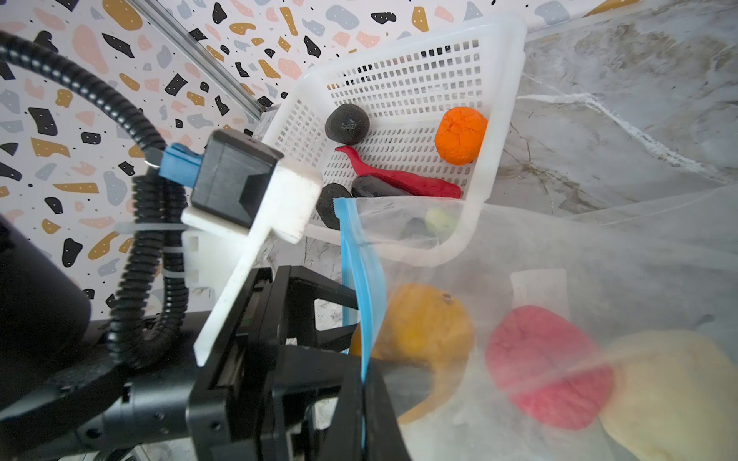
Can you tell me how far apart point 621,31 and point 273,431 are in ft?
1.608

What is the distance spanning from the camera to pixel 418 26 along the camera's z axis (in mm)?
440

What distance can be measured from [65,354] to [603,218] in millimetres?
374

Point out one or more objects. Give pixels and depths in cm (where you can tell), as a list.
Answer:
- pink-red ball (547,367)
- white perforated basket (403,72): 35.7 cm
- dark eggplant (375,186): 34.2 cm
- red chili (403,179): 35.0 cm
- clear zip-top bag (579,256)
- light blue zipper (361,271)

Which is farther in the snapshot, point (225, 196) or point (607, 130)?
point (607, 130)

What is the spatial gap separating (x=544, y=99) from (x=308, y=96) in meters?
0.354

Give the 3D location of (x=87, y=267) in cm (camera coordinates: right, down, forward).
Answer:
(-54.8, 7.3, 51.3)

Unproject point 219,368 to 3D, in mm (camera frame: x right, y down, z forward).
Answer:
(-57, 52, 102)

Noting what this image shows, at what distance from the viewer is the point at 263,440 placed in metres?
0.098

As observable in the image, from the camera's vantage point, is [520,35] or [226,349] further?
[520,35]

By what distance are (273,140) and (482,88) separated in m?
0.312

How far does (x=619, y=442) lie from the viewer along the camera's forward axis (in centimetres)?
15.4

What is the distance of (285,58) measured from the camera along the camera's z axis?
58.1cm

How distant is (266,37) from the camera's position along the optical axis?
547mm

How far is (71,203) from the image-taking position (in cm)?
49.1

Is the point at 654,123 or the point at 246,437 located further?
the point at 654,123

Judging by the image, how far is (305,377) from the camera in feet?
0.331

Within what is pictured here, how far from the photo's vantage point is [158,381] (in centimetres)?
11.1
